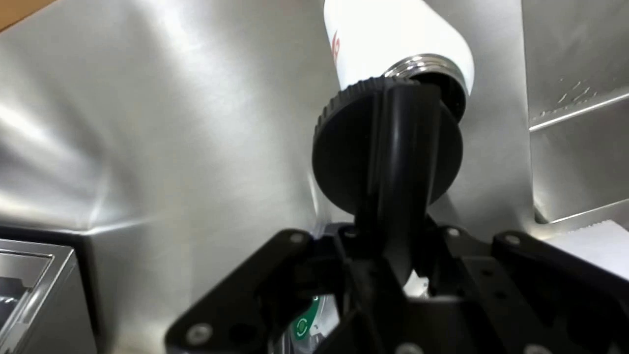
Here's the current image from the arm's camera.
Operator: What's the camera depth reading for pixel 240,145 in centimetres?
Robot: 51.3 cm.
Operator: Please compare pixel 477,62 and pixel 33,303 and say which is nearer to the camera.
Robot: Pixel 477,62.
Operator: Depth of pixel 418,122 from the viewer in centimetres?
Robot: 12.6 cm.
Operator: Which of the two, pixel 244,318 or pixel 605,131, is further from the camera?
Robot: Pixel 605,131.
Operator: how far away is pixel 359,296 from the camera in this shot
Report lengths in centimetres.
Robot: 8.9 cm.
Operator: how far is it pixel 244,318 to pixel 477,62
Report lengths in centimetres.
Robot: 46.5 cm.
